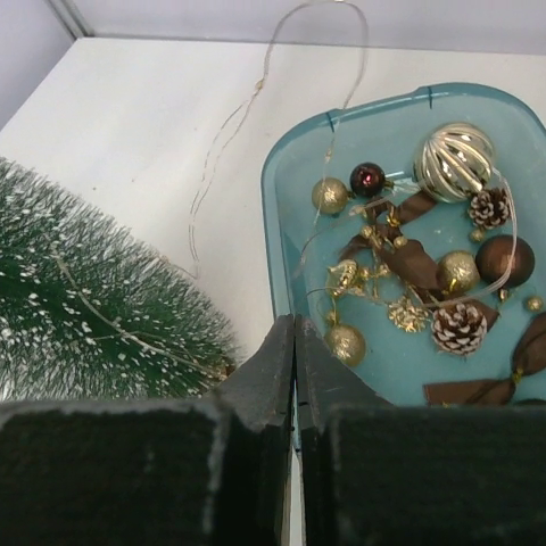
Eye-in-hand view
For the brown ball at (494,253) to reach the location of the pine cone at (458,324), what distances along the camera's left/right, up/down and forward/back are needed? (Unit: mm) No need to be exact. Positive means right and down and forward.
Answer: [-38, 58, -23]
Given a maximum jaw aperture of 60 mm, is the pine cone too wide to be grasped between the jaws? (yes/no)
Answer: No
